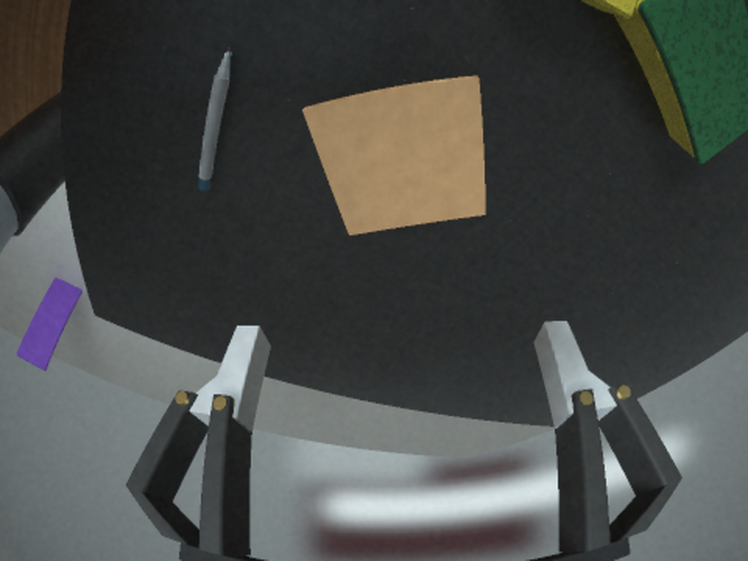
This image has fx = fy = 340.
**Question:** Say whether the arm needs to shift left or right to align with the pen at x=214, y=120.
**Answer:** left

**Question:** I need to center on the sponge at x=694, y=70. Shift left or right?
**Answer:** right

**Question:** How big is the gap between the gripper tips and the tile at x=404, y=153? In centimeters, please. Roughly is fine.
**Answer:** approx. 11 cm

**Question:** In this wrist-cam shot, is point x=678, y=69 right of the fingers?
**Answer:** yes

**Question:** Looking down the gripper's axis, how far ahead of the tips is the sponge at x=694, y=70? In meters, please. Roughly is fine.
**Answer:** approx. 0.08 m

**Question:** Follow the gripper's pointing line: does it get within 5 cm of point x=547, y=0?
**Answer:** no

